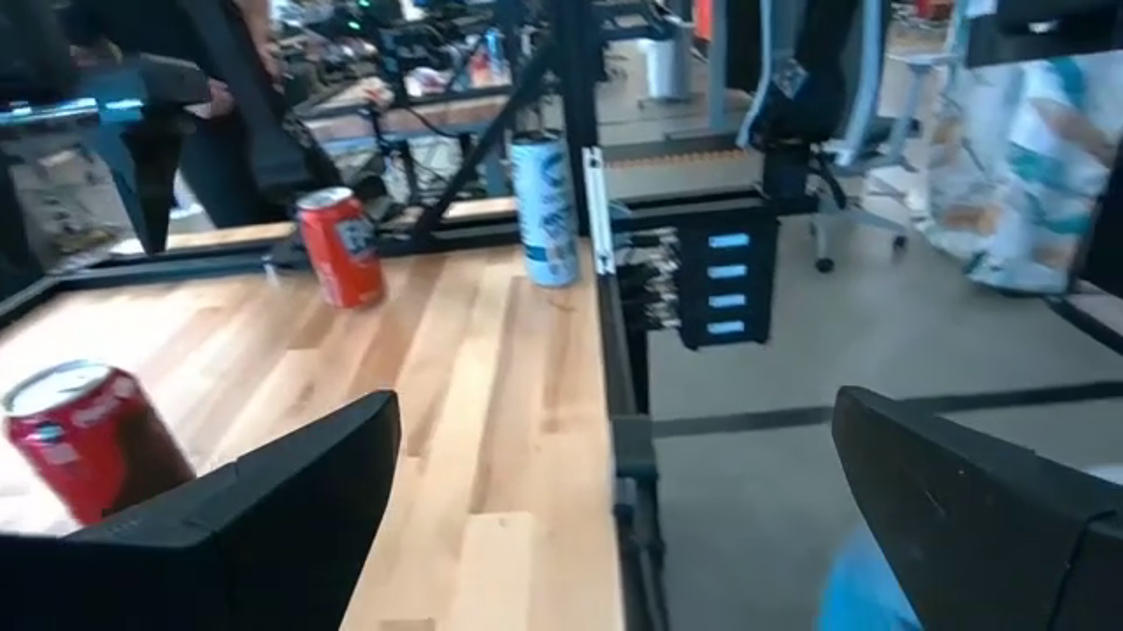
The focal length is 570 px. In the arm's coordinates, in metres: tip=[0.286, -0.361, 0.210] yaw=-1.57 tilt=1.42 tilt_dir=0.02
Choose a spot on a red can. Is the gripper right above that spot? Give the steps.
Red can: at (88, 432)
Where the gripper would land: below the image
Error right in the image ≈ -0.294 m
Error up in the image ≈ 0.162 m
Image right, in the arm's axes = (cos(yaw), sin(yaw)) = (cos(-1.57), sin(-1.57)) = (0.001, -1.000)
Image up, in the arm's axes = (-sin(yaw), cos(yaw)) = (1.000, 0.001)
Move = error right × image right + error up × image up = -0.294 × (0.001, -1.000) + 0.162 × (1.000, 0.001) = (0.162, 0.294) m
Target = tip + move = (0.286, -0.361) + (0.162, 0.294) = (0.448, -0.067) m
Length of the move = √(0.162² + 0.294²) = 0.336 m
Lined up (within 0.02 m)? 0.336 ≥ 0.02, so no
